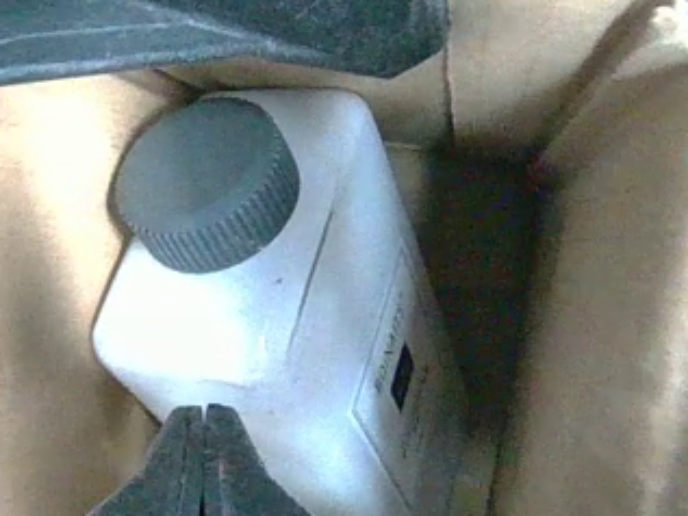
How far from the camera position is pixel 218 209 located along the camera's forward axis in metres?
0.162

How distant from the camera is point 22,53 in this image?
0.096 metres

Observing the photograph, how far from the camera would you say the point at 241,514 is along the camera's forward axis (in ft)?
0.301

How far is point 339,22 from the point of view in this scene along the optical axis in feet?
0.379

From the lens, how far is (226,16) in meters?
0.111

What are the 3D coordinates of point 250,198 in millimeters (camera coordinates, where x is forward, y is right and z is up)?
(161, -18, 11)

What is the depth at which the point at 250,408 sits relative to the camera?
0.170 meters

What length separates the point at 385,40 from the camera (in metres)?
0.121

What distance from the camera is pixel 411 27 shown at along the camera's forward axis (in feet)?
0.387

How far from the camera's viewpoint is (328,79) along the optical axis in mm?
191
